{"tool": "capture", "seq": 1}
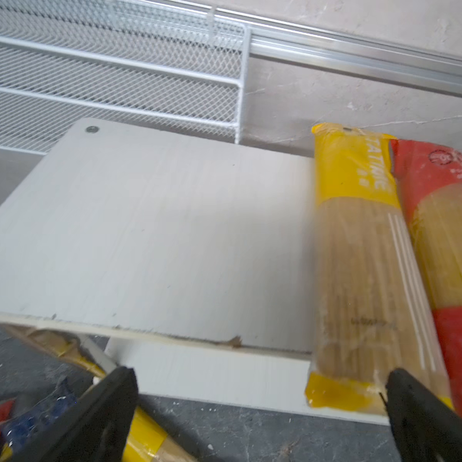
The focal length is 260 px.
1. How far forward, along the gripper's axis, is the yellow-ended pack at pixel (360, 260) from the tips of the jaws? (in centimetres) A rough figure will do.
around 9 cm
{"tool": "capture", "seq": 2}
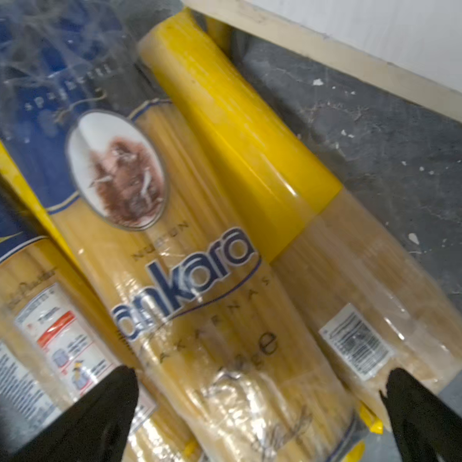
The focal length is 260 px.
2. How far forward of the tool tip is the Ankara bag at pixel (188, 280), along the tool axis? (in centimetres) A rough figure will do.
around 4 cm
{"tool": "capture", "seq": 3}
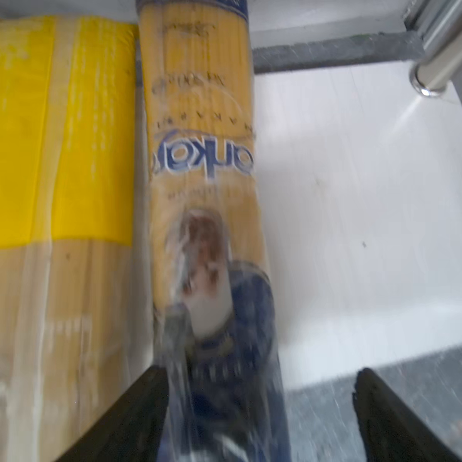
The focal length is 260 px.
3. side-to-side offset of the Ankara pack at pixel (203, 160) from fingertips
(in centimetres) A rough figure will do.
3 cm to the left
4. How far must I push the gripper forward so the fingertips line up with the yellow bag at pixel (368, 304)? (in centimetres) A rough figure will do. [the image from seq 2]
around 5 cm
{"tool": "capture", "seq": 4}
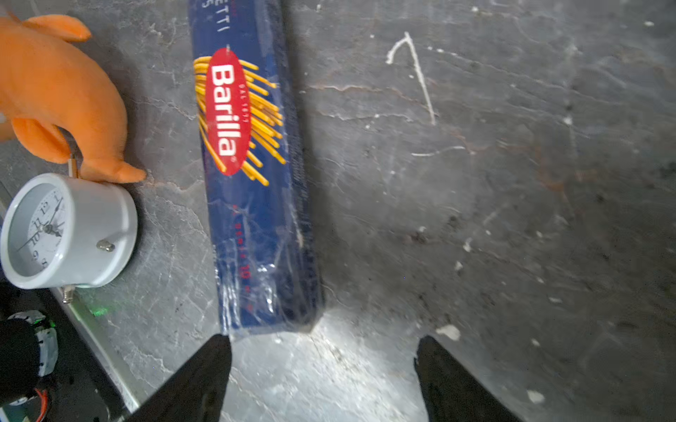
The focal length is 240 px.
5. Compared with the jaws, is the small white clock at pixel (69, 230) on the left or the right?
left
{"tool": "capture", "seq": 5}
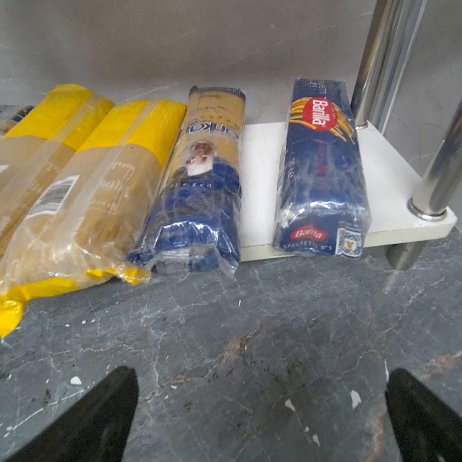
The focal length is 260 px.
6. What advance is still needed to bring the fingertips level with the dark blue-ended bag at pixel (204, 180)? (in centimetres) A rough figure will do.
around 12 cm
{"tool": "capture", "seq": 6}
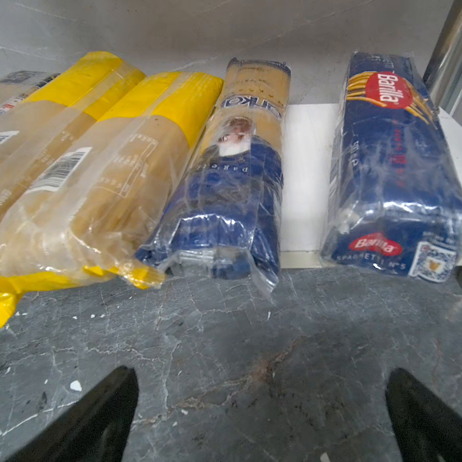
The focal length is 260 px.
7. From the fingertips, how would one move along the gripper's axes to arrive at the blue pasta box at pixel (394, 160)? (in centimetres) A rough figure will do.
7 cm to the right; 6 cm up; 7 cm forward
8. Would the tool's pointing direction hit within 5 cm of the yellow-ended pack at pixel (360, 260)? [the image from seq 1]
no
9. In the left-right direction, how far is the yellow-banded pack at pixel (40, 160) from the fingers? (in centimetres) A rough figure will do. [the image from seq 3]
11 cm to the left
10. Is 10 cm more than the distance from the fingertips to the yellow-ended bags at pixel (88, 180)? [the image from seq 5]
no
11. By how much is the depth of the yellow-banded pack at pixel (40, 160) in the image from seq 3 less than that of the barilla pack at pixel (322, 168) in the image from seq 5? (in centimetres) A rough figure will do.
6 cm
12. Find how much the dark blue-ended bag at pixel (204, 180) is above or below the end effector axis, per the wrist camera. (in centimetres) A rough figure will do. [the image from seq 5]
3 cm up
